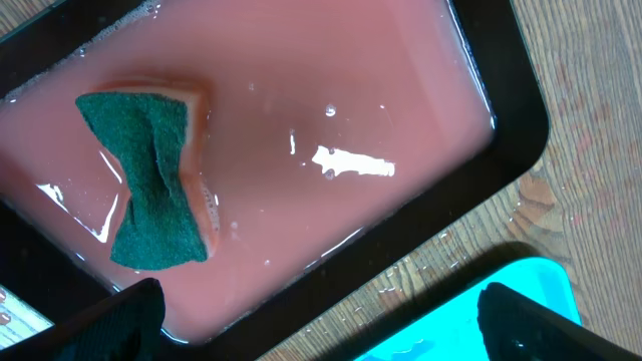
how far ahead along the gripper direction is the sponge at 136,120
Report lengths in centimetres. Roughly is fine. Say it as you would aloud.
Seven centimetres

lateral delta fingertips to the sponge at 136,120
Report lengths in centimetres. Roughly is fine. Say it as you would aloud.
Left eight centimetres

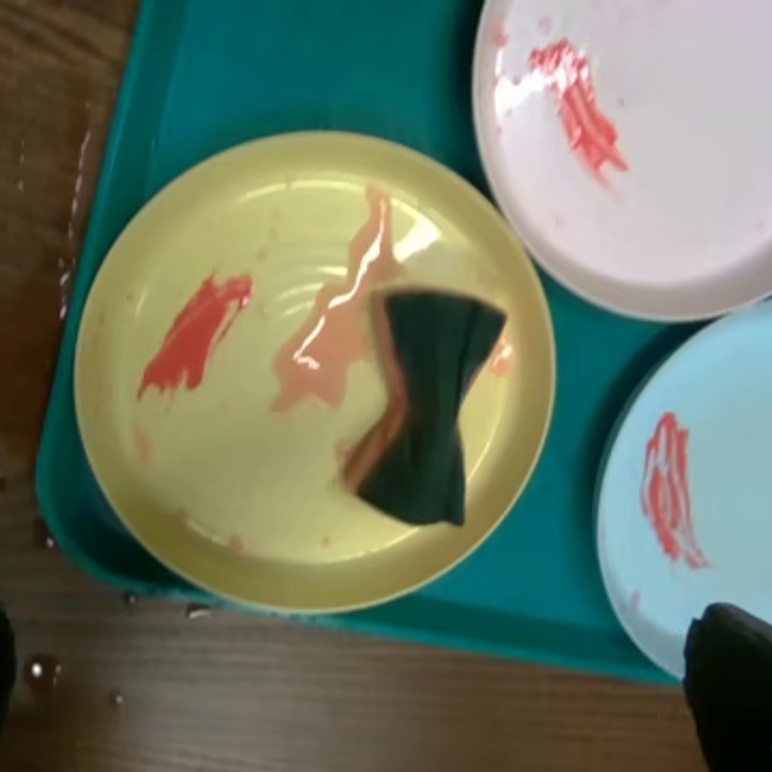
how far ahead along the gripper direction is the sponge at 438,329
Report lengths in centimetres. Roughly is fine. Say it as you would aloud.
Seventeen centimetres

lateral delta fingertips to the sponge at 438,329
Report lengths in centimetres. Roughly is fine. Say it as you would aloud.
Right three centimetres

